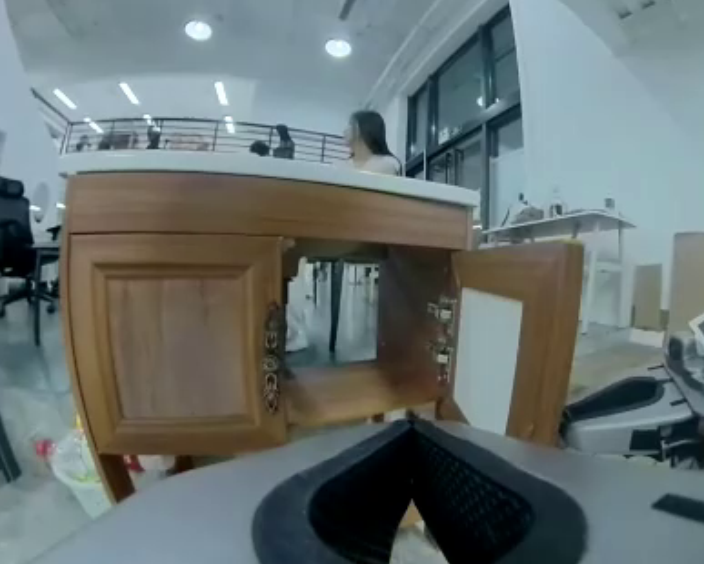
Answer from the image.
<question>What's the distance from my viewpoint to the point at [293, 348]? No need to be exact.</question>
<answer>Roughly 4 feet from the viewpoint.</answer>
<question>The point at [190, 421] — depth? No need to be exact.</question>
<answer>Roughly 1 foot from the viewpoint.</answer>
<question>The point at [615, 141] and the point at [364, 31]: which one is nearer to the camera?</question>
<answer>The point at [615, 141] sits closer.</answer>
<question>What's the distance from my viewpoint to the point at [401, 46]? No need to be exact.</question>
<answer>15 feet from the camera.</answer>
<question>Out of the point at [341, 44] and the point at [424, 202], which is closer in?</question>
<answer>The point at [424, 202] is in front.</answer>
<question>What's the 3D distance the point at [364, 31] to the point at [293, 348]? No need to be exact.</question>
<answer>Close to 20 feet.</answer>
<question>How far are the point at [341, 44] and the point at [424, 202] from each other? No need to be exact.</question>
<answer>About 20 feet apart.</answer>
